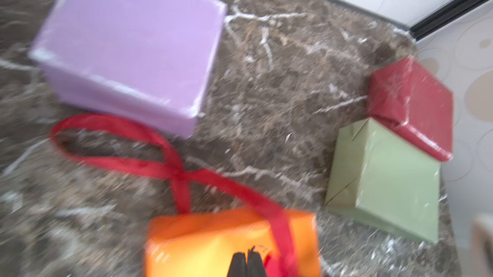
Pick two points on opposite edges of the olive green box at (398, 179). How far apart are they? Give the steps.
Actual size ~ 17.8 cm
Endpoints: (332, 166), (439, 187)
Apparent size = sqrt((439 - 332)**2 + (187 - 166)**2) = 109 px
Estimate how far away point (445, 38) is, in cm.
52.3
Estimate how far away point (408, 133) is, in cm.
33.1
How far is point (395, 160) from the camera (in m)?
0.32
